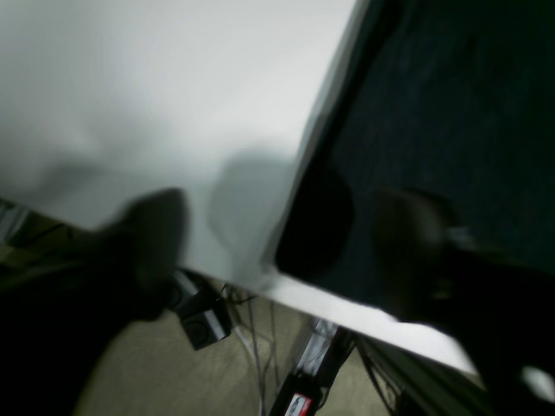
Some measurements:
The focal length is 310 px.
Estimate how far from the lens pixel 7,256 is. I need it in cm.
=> 72.7 cm
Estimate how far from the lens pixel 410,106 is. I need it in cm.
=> 14.6 cm
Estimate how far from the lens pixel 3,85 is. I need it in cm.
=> 13.0 cm
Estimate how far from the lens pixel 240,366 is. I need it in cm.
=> 84.3 cm
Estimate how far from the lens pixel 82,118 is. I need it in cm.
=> 13.2 cm
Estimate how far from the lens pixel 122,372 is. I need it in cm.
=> 81.8 cm
